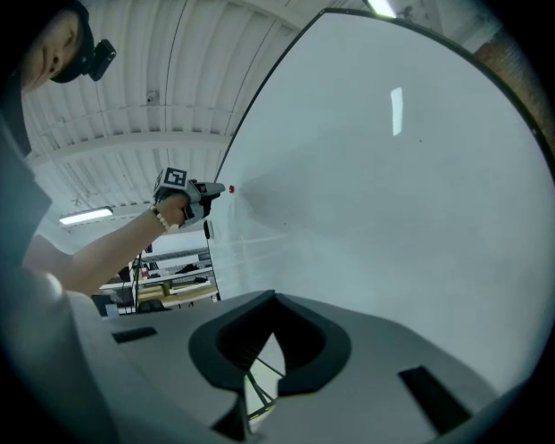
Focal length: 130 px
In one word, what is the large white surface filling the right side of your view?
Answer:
Whiteboard
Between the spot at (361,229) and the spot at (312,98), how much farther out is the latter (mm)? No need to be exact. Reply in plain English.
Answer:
32 mm behind.
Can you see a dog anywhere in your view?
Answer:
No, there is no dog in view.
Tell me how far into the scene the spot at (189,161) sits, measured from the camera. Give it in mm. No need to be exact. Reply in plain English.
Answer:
It's about 1724 mm away.
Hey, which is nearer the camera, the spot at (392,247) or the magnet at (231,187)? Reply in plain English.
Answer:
Looks like the spot at (392,247).
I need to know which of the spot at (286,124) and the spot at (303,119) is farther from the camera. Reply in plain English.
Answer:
Probably the spot at (286,124).
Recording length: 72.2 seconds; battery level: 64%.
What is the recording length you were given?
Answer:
The recording length is 72.2 seconds.
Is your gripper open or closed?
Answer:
My gripper looks closed, with its black fingertips meeting.
